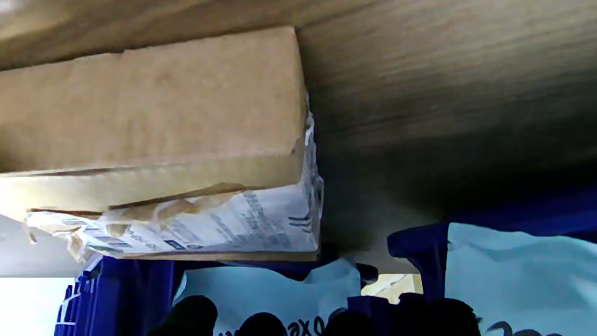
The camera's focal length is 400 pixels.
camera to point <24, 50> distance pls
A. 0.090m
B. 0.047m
A. 0.090m
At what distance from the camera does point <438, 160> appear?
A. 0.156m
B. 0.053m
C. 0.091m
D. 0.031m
A. 0.156m
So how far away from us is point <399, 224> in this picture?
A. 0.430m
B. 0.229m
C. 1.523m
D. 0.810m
B. 0.229m
